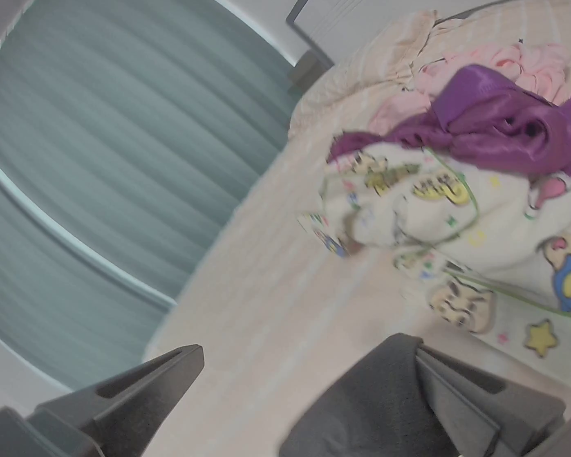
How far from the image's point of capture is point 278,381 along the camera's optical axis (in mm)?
213

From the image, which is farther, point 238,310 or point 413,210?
point 238,310

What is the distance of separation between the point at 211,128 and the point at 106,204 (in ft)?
2.62

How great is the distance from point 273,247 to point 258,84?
1.28 metres

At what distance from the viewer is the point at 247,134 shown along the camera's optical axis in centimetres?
128.3

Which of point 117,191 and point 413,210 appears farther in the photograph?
point 117,191

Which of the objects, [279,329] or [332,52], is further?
[332,52]

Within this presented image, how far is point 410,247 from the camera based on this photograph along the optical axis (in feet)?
0.53

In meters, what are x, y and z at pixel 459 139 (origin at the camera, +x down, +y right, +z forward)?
(-0.067, 0.126, 0.120)

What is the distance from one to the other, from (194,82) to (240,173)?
64.3 centimetres

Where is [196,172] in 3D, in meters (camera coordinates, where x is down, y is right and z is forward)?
(-0.347, -0.543, 1.231)

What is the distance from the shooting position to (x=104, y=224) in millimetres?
1096

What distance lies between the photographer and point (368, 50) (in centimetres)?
48.2

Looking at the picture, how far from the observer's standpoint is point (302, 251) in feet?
1.11

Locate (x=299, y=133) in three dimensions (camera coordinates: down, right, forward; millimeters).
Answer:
(-427, 60, 906)

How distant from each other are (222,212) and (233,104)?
2.267 ft

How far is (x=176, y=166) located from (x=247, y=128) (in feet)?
1.62

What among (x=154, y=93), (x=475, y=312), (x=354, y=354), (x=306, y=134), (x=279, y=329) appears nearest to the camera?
(x=475, y=312)

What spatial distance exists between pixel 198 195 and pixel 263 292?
42.62 inches

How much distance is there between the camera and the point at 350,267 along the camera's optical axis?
236 mm

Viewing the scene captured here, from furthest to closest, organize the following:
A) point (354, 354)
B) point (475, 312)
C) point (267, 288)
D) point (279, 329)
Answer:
point (267, 288) > point (279, 329) > point (354, 354) > point (475, 312)

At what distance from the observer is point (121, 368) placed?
50.24 inches

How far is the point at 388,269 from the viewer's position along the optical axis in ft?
0.63
